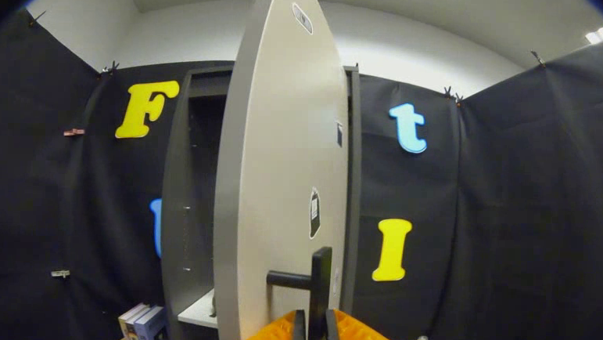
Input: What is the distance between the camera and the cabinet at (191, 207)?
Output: around 53.4 cm
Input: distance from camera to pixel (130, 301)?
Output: around 70.2 cm
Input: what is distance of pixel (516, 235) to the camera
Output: around 69.9 cm
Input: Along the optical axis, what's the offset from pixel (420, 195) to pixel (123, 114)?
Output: around -23.8 cm
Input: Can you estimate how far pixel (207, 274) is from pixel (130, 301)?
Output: around 49.1 cm
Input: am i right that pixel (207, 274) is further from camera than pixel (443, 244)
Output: nope
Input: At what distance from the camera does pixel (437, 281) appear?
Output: around 100.9 cm
